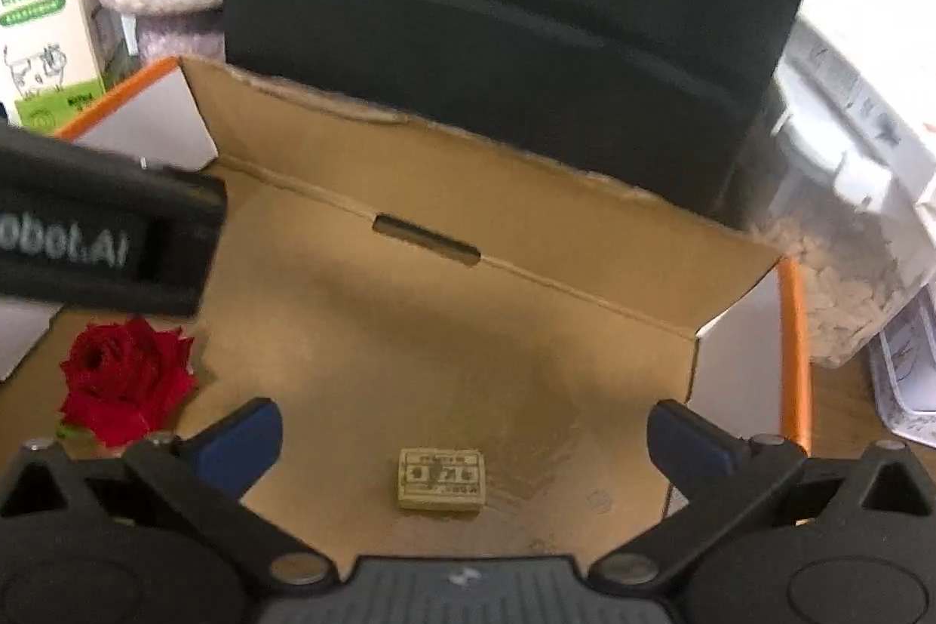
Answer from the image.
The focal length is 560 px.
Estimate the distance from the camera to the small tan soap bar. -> approx. 7.5 inches
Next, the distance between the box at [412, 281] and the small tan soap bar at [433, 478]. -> approx. 4.2 inches
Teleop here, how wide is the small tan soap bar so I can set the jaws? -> approx. 1.2 inches
